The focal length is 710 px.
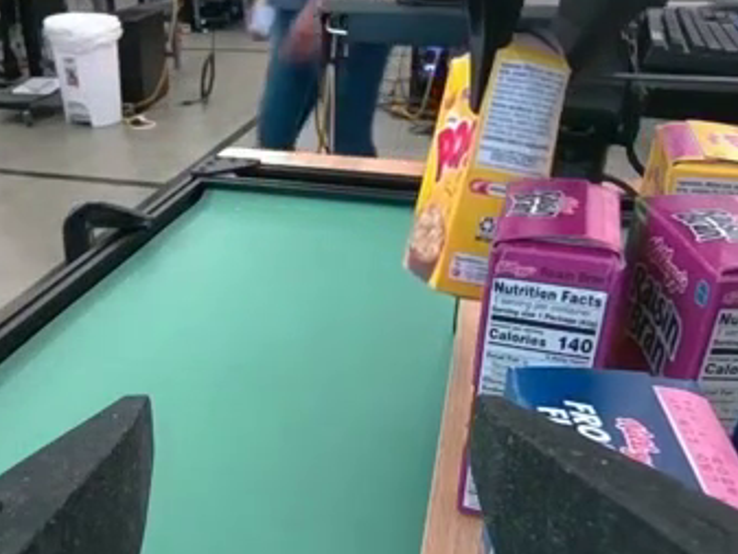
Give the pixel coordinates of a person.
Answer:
(307, 33)

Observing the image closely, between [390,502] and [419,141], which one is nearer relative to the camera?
[390,502]

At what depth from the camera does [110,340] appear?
47.5cm

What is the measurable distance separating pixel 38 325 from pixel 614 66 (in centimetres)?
47.7

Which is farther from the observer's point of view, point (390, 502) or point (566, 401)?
point (390, 502)

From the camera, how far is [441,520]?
12.44 inches

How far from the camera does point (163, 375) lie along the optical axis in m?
0.445

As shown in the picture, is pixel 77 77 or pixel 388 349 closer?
pixel 388 349

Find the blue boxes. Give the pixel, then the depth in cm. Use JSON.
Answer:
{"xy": [660, 447], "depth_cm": 15.3}

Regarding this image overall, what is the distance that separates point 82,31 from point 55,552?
11.155 feet

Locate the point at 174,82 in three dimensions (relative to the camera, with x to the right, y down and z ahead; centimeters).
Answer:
(-109.3, -109.0, 387.4)

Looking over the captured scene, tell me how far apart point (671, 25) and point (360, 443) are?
97.8cm

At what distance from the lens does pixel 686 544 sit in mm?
66

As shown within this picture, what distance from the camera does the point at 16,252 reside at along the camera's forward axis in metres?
2.119

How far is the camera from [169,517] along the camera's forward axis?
0.341 m

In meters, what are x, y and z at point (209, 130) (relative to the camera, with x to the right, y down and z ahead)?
(-0.737, -0.672, 3.197)

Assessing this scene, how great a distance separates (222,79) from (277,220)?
3.466 m

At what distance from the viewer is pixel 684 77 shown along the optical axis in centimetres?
92.3

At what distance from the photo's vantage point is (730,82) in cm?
91.3
